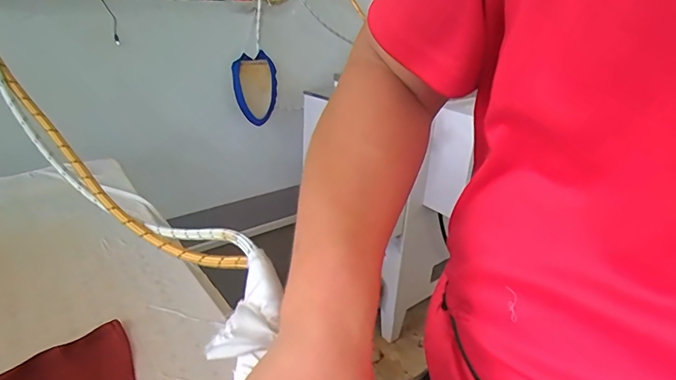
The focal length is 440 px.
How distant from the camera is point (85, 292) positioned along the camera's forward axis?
21.00 inches

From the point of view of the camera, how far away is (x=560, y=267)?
9.03 inches

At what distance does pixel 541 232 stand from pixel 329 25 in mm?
1214

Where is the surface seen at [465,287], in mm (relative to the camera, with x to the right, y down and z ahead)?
(86, 65, 299)

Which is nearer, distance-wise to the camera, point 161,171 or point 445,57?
point 445,57

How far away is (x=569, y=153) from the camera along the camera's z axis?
21.8 centimetres

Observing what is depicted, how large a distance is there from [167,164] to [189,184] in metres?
0.113

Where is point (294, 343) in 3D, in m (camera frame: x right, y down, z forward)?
(-0.024, 0.084, 0.243)

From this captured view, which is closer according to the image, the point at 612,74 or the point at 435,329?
the point at 612,74

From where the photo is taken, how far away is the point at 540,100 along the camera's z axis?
220 millimetres

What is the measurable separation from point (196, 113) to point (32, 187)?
59.2cm

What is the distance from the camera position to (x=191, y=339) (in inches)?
18.52

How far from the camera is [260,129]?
1.473 m

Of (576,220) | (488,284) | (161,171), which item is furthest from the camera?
(161,171)

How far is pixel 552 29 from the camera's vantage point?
205 millimetres

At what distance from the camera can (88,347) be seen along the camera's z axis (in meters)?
0.452

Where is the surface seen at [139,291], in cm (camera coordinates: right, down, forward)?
(-24.2, 12.4, 54.2)

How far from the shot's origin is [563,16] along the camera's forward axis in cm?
19.8

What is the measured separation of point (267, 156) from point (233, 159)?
143 mm

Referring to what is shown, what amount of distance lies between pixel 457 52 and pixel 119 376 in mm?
416

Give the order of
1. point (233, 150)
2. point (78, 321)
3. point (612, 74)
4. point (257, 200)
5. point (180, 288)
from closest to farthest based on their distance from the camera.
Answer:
point (612, 74), point (78, 321), point (180, 288), point (233, 150), point (257, 200)

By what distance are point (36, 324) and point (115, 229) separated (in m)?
0.192
